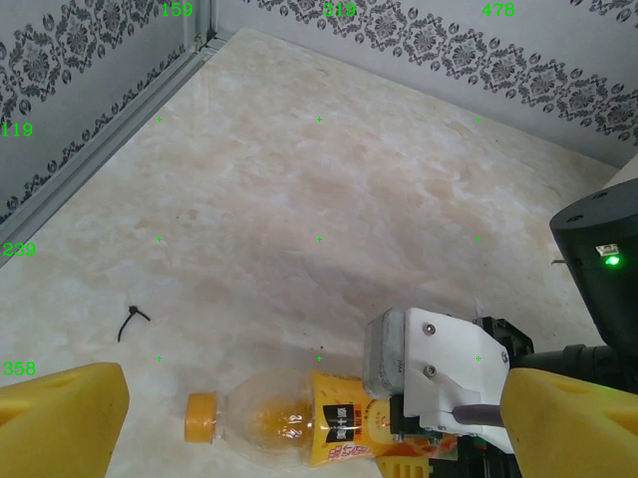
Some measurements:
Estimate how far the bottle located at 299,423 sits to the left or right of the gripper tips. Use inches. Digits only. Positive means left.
0.4
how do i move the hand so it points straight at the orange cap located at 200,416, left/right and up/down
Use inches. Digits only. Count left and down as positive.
2.8, 5.3
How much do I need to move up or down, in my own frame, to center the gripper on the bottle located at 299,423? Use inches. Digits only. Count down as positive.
6.0
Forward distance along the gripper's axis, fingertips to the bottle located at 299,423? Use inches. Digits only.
4.5
